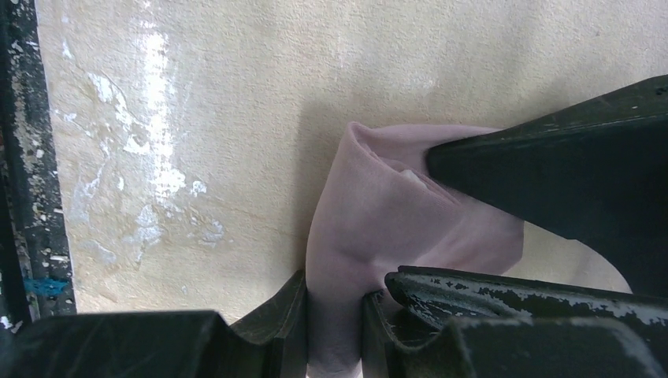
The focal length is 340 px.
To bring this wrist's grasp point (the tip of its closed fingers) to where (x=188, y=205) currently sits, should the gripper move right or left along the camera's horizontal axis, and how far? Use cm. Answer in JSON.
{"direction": "left", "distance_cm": 5.6}

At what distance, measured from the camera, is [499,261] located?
163 mm

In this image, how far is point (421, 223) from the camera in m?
0.12

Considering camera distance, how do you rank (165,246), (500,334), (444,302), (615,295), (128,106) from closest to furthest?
(500,334) < (615,295) < (444,302) < (128,106) < (165,246)

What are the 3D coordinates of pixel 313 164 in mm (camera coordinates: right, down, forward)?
(-10, -11, 132)

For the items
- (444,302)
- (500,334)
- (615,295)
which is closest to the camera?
(500,334)

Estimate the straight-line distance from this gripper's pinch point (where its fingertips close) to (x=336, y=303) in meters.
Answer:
0.03

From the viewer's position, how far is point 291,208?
13.9 cm

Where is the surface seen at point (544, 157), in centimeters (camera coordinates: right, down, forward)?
(6.8, -1.2, 11.3)

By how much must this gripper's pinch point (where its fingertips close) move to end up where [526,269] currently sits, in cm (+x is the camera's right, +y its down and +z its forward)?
(9.8, 0.3, 2.7)

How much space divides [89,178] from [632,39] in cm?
21.0

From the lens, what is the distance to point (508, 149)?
11.6 cm

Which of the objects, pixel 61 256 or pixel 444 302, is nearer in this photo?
pixel 444 302

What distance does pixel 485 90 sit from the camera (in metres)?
0.13

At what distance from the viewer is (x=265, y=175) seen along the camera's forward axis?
131 millimetres

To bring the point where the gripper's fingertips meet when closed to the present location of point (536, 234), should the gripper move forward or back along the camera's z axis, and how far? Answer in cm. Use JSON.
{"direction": "forward", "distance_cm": 1.8}

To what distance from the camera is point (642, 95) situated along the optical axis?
10.8cm

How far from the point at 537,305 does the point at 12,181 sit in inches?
6.54

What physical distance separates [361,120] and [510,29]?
6.2cm

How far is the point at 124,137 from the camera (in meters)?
0.12

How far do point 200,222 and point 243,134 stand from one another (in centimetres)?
4.0

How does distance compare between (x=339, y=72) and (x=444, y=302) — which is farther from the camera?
(x=339, y=72)

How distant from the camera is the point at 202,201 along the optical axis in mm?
132

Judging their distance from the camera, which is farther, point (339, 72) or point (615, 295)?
point (339, 72)

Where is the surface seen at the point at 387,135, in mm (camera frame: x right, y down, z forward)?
(18, -21, 127)

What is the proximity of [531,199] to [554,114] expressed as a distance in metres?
0.03

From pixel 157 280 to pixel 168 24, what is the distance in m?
0.10
